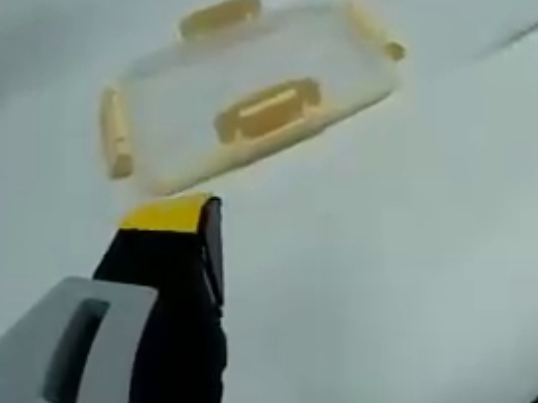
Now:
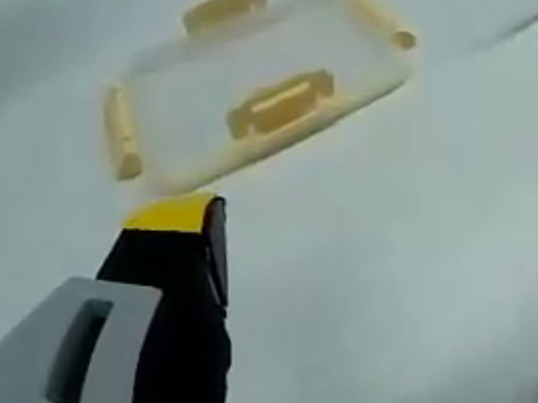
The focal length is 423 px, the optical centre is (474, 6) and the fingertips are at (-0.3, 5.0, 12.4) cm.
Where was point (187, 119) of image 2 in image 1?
[179, 122]
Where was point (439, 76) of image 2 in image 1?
[428, 86]
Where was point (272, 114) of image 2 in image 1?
[259, 119]
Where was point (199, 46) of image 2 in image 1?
[194, 51]
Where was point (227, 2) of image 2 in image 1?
[224, 11]
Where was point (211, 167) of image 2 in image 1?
[200, 170]
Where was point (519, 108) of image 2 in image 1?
[508, 118]
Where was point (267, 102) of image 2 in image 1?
[253, 107]
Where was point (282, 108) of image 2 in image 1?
[269, 114]
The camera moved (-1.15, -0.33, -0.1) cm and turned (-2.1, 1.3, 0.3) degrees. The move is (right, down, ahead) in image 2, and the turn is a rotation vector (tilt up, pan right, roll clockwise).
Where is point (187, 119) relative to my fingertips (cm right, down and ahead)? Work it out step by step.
Match in image 1: (179, 122)
Lens distortion: too large to triangulate
Estimated depth ≈ 19.4 cm
Right of the camera ≈ -16.4 cm
Down from the camera ≈ 6.5 cm
Offset = (right, down, depth) − fingertips = (-16.4, 6.5, 19.4) − (-0.3, 5.0, 12.4) = (-16.1, 1.5, 7.0) cm
Between the fingers? no
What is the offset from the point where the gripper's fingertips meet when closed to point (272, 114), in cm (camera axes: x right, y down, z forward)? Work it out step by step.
Match in image 1: (259, 119)
Lens distortion: too large to triangulate
Estimated depth ≈ 18.5 cm
Right of the camera ≈ -9.9 cm
Down from the camera ≈ 5.3 cm
Offset = (right, down, depth) − fingertips = (-9.9, 5.3, 18.5) − (-0.3, 5.0, 12.4) = (-9.6, 0.3, 6.1) cm
Between the fingers? no
